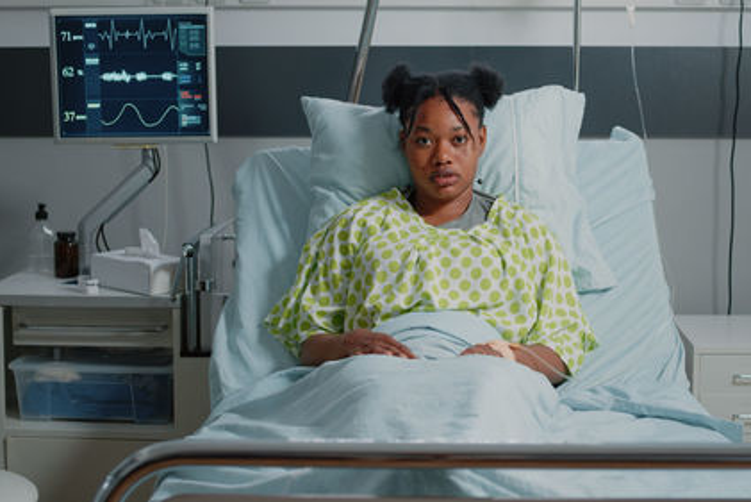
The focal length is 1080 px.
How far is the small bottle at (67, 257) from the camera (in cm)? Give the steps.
Endpoints: (66, 230), (66, 278)
Actual span: about 12.6 cm
Span in pixels = 278 - 230 = 48 px
Distance = focal length * actual span / span in pixels = 1080 * 12.6 / 48 = 283.5 cm
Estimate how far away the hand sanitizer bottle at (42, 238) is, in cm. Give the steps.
Endpoints: (43, 202), (39, 273)
Actual span: about 19.6 cm
Span in pixels = sqrt((43 - 39)^2 + (273 - 202)^2) = 71 px
Distance = focal length * actual span / span in pixels = 1080 * 19.6 / 71 = 298.1 cm
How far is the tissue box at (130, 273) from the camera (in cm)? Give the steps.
Endpoints: (90, 267), (180, 278)
Actual span: about 22.4 cm
Span in pixels = sqrt((180 - 90)^2 + (278 - 267)^2) = 91 px
Distance = focal length * actual span / span in pixels = 1080 * 22.4 / 91 = 265.8 cm
